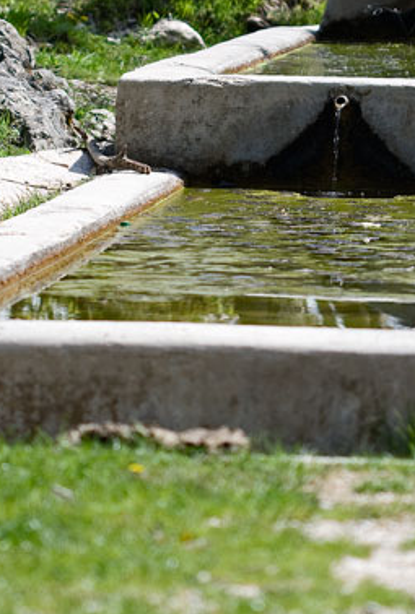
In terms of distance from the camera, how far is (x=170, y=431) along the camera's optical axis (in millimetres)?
8506

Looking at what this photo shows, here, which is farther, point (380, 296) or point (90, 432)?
point (380, 296)

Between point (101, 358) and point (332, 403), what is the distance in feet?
2.28

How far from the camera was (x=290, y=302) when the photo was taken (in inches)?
414

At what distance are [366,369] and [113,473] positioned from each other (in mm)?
935

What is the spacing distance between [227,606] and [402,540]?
2.94 ft

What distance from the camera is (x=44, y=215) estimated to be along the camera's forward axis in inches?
486

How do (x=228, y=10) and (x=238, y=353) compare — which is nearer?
(x=238, y=353)

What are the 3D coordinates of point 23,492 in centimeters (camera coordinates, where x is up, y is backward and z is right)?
(-46, -745, -45)

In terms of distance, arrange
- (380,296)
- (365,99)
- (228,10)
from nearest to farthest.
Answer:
(380,296)
(365,99)
(228,10)

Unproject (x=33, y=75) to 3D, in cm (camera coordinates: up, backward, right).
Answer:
(140, -1809, -105)

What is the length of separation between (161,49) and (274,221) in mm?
8364

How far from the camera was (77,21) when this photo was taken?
2268 centimetres

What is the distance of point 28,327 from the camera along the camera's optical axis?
881 cm

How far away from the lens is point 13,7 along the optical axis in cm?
2239

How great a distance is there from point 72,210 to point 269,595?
634 cm

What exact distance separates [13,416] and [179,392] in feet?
1.65

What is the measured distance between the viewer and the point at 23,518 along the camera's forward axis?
23.2 ft

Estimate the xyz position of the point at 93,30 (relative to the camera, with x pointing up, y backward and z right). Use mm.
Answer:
(2111, -22801, -868)

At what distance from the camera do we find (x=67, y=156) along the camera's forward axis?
16.3 metres

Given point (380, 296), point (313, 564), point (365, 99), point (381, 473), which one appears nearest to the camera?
point (313, 564)

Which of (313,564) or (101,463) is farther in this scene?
(101,463)

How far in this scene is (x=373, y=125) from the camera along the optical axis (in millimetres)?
14465
